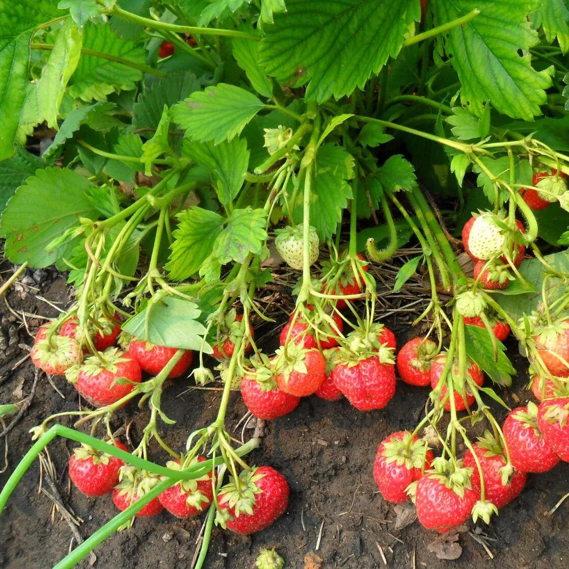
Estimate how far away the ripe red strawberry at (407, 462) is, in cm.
46.7
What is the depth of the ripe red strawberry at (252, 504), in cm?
49.6
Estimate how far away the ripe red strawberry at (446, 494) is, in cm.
44.1
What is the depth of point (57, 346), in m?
0.497
